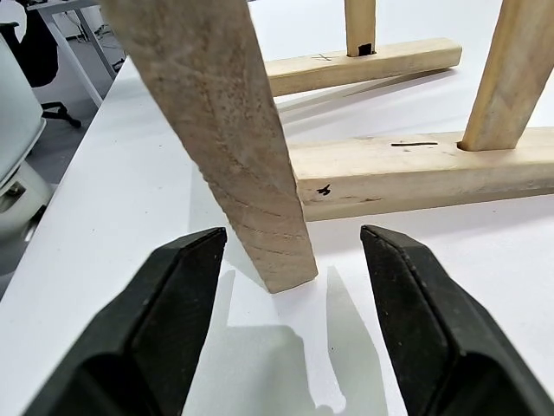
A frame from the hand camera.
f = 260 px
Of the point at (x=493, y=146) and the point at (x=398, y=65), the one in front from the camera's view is the point at (x=493, y=146).
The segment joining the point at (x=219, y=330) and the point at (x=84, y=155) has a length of 22.1 cm.
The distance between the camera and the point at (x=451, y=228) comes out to 13.7 cm.
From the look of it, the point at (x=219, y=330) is 11.8 cm from the camera.
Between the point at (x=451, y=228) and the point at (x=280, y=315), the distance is 9.8 cm.
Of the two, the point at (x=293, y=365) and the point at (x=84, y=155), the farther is the point at (x=84, y=155).
